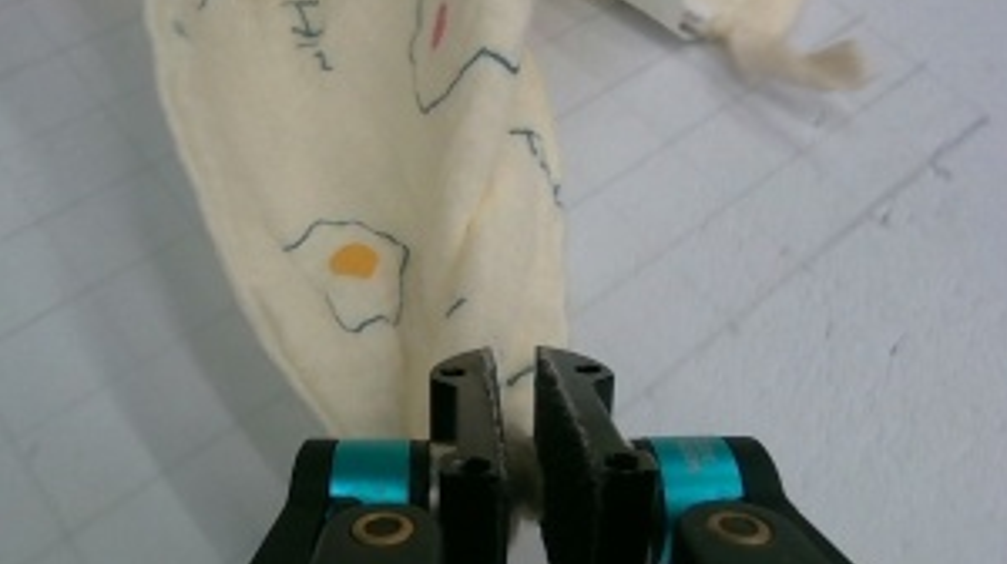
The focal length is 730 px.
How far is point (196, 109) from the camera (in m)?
0.139
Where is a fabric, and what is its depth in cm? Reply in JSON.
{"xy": [357, 109], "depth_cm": 13.7}
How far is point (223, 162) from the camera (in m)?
0.132
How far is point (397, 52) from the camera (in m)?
0.140
